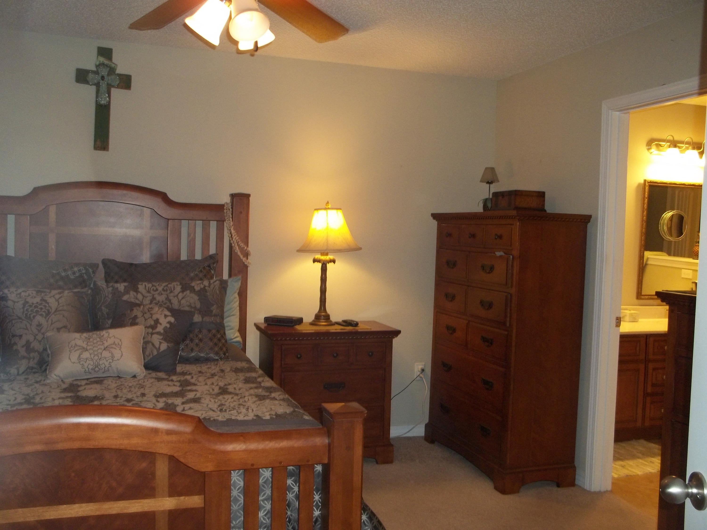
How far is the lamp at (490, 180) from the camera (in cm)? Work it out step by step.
Opposite edges: (495, 169), (482, 209)
True size ≈ 26.0 cm
Size in the image = √((495 − 482)² + (209 − 169)²) = 42 px
Focal length ≈ 670 px
Distance = focal length × true size / size in the image = 670 × 26.0 / 42 = 414.8 cm
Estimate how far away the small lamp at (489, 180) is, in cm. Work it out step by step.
Opposite edges: (495, 169), (482, 210)
True size ≈ 26.0 cm
Size in the image = √((495 − 482)² + (210 − 169)²) = 43 px
Distance = focal length × true size / size in the image = 670 × 26.0 / 43 = 405.1 cm
